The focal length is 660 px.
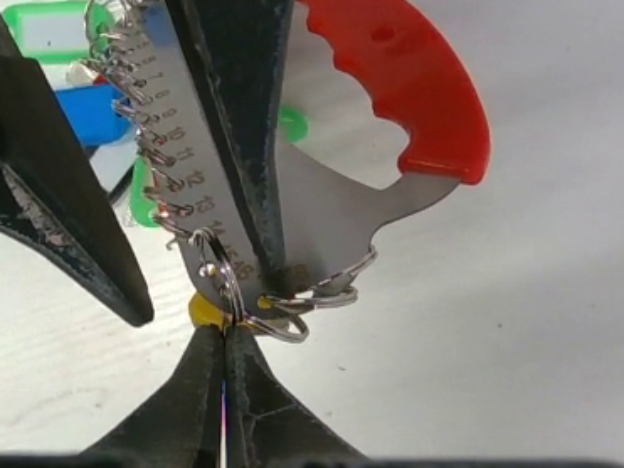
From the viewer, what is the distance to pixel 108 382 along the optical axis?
27.2 cm

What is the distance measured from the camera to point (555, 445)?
10.30 inches

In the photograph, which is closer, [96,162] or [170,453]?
[170,453]

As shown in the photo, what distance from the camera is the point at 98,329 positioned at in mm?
267

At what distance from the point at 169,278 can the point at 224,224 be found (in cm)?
11.7

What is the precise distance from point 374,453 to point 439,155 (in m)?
0.154

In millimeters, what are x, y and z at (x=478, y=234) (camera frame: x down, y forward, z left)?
(1, 247, -60)

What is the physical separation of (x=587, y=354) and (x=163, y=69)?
18.4cm

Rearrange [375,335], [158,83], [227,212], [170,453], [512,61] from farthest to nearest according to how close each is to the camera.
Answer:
[375,335], [512,61], [158,83], [227,212], [170,453]

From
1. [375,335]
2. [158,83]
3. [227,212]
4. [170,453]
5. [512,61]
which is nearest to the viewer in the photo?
[170,453]

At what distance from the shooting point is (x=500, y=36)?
232 millimetres

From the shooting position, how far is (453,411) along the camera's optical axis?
26.2cm

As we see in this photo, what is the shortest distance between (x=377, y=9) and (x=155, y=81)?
0.061 m

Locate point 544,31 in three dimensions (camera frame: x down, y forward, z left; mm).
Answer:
(-67, 231, -76)

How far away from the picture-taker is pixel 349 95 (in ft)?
0.784

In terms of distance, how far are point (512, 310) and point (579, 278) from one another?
2.6 centimetres

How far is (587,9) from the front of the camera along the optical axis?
0.751 ft

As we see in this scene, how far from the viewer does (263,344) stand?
10.32 inches

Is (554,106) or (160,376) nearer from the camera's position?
(554,106)

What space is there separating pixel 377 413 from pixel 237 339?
0.495 feet

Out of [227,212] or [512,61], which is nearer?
[227,212]

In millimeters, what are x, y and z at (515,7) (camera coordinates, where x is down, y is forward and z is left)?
(-75, 230, -67)

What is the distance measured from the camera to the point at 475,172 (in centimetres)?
15.7
